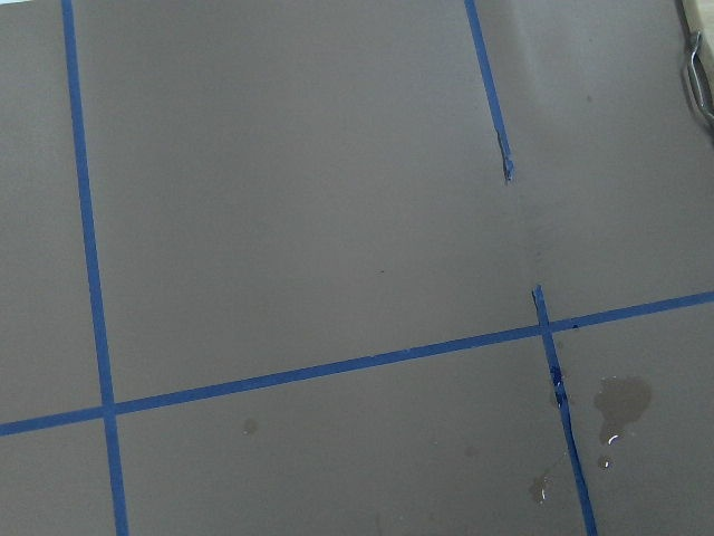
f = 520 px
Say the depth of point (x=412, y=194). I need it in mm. 504
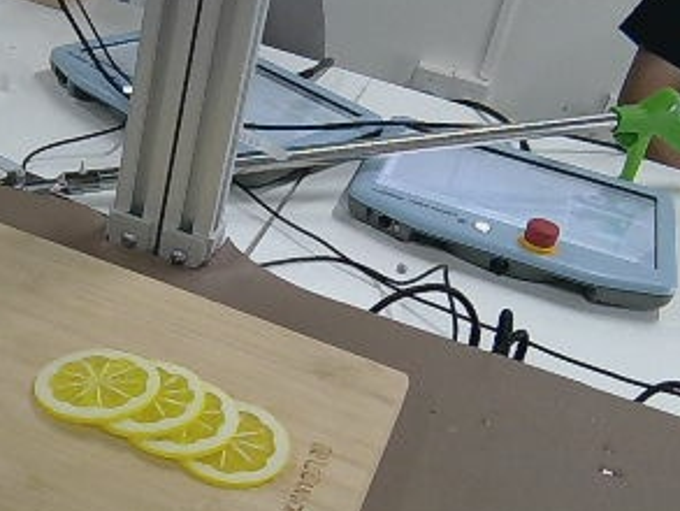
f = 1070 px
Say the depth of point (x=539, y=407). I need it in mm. 618
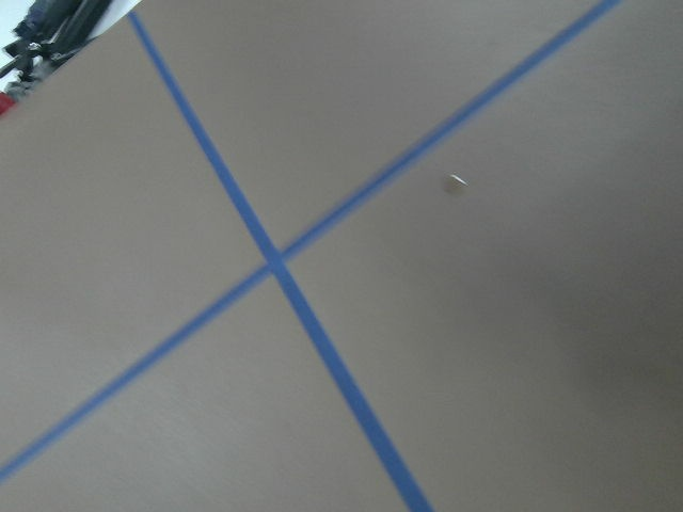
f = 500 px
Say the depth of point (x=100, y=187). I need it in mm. 465
